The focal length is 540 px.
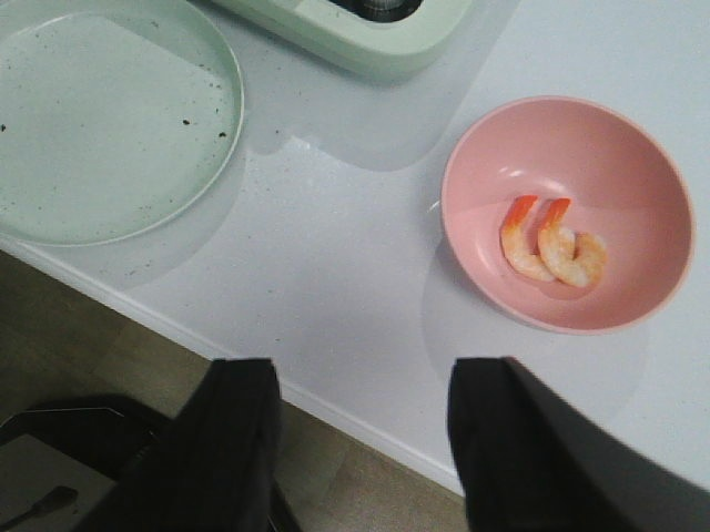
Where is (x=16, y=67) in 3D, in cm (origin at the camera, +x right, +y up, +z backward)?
(-21.8, 12.1, -35.7)

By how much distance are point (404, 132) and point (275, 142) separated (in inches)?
3.38

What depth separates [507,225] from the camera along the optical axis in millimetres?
336

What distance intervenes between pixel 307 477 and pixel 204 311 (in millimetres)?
809

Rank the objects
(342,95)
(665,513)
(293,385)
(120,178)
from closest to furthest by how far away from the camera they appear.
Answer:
1. (665,513)
2. (293,385)
3. (120,178)
4. (342,95)

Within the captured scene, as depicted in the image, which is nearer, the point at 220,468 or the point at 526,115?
the point at 220,468

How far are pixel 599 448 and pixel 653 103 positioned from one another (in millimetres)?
375

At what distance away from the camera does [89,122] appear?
0.349 metres

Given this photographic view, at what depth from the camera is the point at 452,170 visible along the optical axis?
29.5 centimetres

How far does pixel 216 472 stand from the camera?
0.078m

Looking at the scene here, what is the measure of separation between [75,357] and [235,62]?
2.961ft

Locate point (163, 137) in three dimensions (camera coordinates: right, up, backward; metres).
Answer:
(-0.119, 0.073, -0.348)

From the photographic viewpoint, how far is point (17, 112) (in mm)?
348

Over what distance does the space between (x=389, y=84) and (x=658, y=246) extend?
7.69 inches

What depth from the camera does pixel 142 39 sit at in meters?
0.368

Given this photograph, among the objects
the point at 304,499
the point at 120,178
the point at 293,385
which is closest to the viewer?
the point at 293,385

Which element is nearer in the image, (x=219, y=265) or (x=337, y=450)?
(x=219, y=265)

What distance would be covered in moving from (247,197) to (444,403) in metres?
0.172

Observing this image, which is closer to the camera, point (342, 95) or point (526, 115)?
point (526, 115)

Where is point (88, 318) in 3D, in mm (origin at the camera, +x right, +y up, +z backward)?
(-517, -129, -1080)

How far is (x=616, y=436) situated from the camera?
0.313 m

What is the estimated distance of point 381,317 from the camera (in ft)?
1.073

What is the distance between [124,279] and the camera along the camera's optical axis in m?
0.324
